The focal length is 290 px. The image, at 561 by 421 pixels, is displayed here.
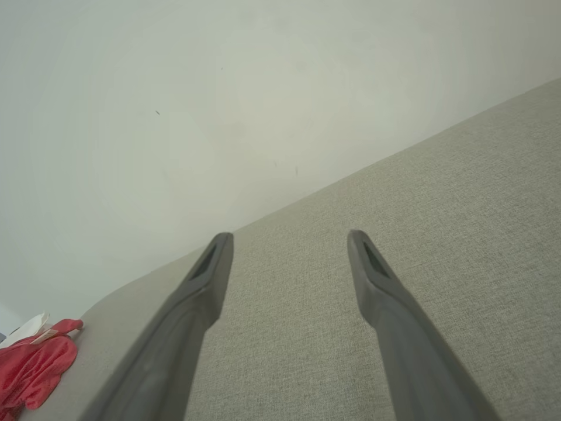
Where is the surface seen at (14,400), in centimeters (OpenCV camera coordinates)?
(-37.7, 26.8, 38.8)

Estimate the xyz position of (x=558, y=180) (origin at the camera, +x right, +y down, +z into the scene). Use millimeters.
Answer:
(230, -26, 217)

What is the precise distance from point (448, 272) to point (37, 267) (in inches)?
43.64

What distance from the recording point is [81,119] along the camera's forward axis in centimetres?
66.3

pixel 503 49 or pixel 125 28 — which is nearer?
pixel 503 49

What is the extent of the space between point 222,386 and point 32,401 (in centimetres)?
35.6

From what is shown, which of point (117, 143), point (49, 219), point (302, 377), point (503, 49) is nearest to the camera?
point (302, 377)

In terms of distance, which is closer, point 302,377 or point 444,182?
point 302,377

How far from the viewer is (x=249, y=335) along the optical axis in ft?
0.887

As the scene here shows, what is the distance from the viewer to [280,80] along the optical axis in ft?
1.869

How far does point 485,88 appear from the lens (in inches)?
20.43

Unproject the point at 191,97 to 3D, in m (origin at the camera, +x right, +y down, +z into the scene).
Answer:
(-0.176, -0.227, 0.608)

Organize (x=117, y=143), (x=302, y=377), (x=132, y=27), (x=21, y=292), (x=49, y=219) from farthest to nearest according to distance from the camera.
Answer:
1. (x=21, y=292)
2. (x=49, y=219)
3. (x=117, y=143)
4. (x=132, y=27)
5. (x=302, y=377)

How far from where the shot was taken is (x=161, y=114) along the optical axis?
632mm

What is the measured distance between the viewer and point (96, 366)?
386mm

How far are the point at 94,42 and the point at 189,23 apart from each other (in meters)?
0.200

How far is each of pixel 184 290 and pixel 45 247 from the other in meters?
1.004

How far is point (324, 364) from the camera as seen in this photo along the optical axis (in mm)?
205

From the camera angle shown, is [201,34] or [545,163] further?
[201,34]

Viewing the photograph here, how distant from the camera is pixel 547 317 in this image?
14.8cm

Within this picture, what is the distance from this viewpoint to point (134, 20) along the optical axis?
56.2cm

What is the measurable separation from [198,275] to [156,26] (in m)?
0.625

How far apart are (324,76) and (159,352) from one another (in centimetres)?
57.9
